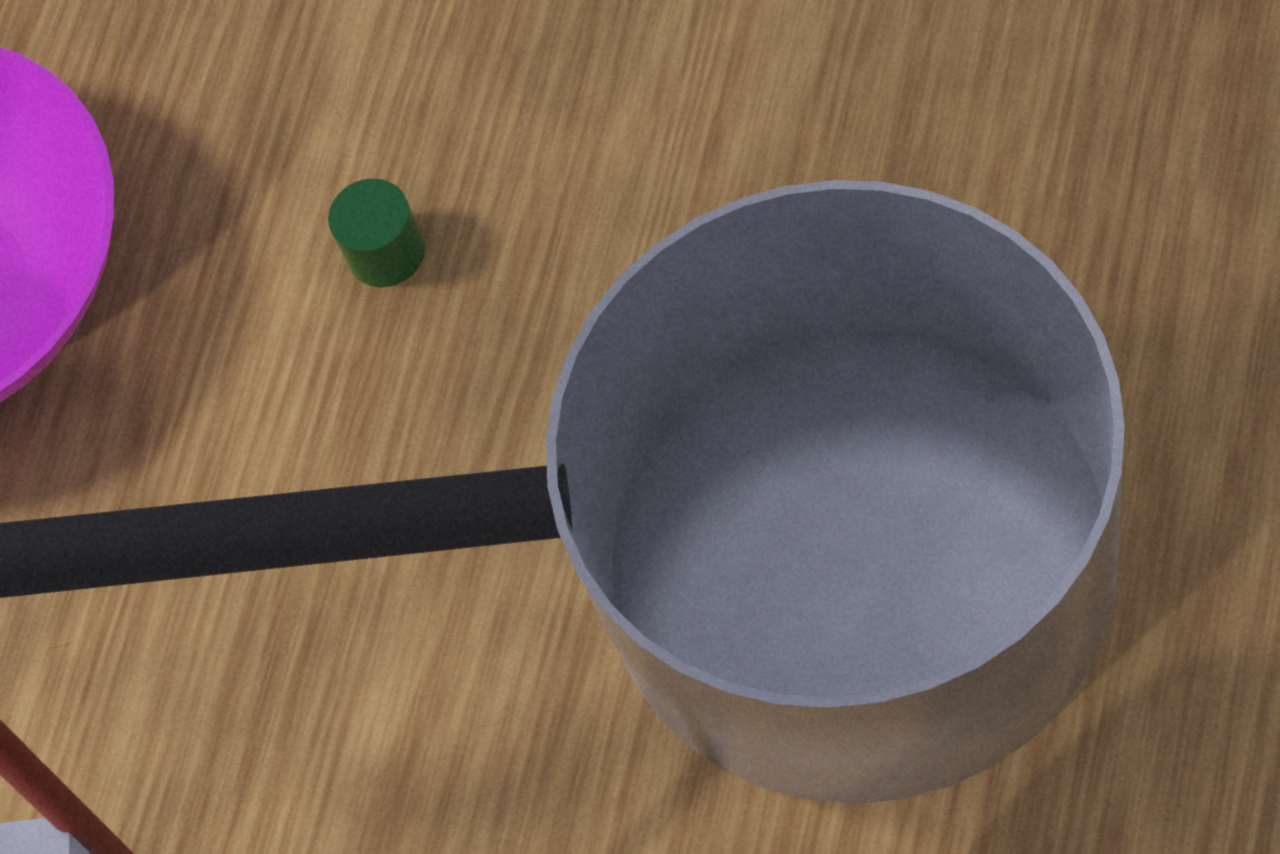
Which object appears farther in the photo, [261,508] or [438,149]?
[438,149]

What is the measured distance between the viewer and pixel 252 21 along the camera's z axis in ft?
3.636

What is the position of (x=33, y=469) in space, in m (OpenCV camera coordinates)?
(-0.206, 0.014, 1.044)

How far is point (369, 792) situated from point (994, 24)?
34.0cm

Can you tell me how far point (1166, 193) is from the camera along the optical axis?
1024 millimetres

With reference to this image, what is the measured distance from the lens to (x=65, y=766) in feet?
3.266

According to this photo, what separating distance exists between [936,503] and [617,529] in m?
0.104

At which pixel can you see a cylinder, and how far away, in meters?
[376,232], 1.032 meters

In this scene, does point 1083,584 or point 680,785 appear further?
point 680,785

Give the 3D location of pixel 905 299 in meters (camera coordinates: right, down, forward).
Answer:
(0.086, -0.041, 0.990)

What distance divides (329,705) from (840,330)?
0.681 ft

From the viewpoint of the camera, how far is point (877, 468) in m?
0.993

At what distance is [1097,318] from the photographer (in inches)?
39.69

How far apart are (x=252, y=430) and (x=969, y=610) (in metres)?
0.251

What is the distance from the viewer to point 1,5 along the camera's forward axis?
3.700 feet

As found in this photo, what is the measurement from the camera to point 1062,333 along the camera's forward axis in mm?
934

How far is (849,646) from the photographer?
96.8 centimetres

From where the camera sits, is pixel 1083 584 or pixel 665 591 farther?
pixel 665 591
